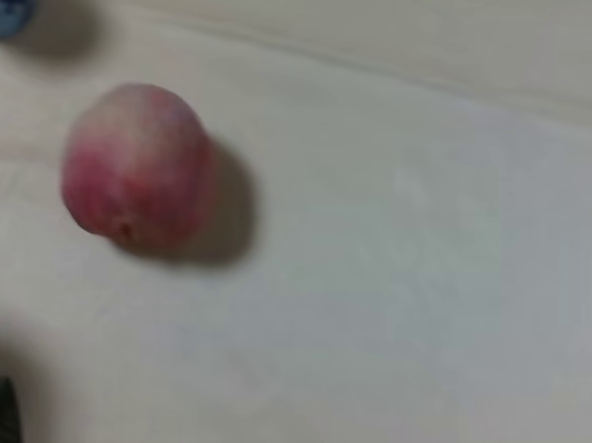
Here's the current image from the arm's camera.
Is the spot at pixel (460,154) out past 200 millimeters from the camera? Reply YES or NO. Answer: YES
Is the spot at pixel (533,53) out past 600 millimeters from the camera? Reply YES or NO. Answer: NO
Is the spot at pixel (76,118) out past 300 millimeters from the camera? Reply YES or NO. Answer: YES
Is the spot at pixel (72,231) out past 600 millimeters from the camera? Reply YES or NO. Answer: NO
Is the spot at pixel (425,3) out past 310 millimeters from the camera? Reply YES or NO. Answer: YES
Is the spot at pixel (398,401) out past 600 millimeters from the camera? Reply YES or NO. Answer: NO
